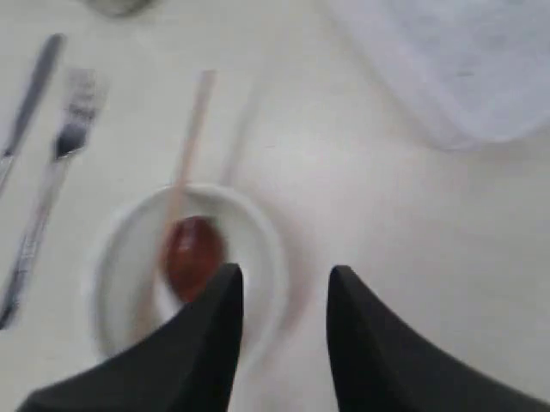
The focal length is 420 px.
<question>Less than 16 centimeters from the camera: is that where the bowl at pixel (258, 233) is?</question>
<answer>No.</answer>
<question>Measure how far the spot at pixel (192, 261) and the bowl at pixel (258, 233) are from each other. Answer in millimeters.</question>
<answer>49</answer>
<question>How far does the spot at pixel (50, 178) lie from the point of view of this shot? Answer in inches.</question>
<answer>13.1</answer>
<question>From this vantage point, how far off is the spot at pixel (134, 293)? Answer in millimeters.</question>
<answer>311</answer>
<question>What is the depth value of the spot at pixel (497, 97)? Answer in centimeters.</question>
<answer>27.8</answer>
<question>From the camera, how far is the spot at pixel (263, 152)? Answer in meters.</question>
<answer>0.304</answer>
